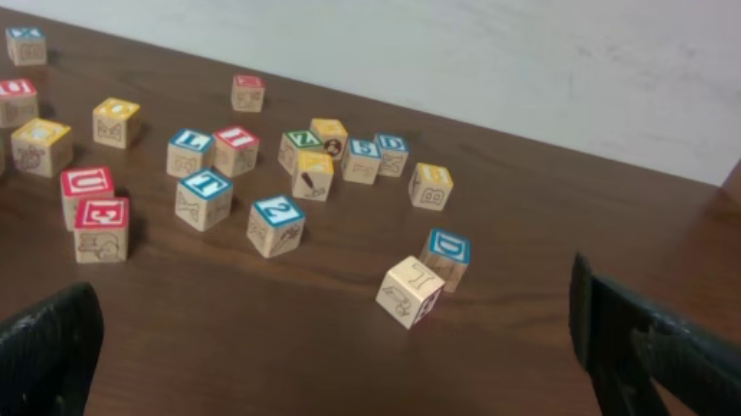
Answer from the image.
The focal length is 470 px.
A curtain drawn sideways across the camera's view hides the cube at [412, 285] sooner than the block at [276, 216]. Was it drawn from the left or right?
right
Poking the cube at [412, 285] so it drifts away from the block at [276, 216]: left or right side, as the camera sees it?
left
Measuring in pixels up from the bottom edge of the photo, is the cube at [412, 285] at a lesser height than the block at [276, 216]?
yes
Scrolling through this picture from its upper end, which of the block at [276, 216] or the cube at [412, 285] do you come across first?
the block
